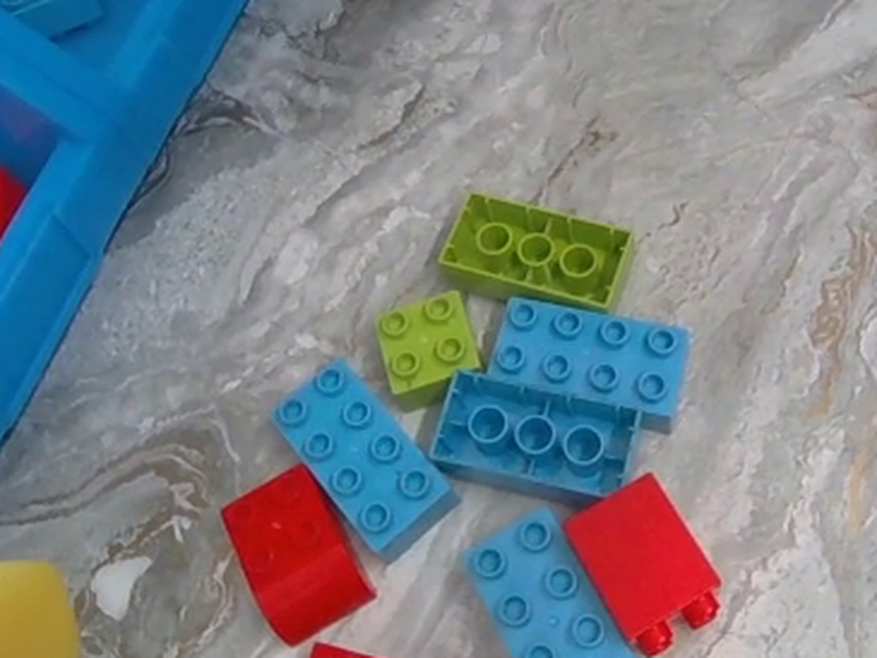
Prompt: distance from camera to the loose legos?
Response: I'd say 30.3 cm.

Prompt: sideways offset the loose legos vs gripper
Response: Best guess: 0.5 cm to the right.

